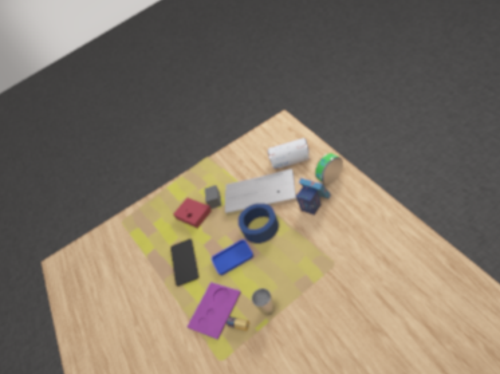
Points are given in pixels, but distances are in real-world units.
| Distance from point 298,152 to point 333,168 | 13.2 centimeters |
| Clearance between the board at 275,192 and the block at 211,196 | 1.7 centimeters |
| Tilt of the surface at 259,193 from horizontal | 2° |
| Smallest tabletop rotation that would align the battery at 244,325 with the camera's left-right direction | 19° |
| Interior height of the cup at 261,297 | 6.2 centimeters |
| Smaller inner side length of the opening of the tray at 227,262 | 5.8 centimeters |
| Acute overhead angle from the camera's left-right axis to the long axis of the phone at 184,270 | 76° |
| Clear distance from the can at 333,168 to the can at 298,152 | 7.5 centimeters |
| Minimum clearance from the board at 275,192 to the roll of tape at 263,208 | 1.6 centimeters |
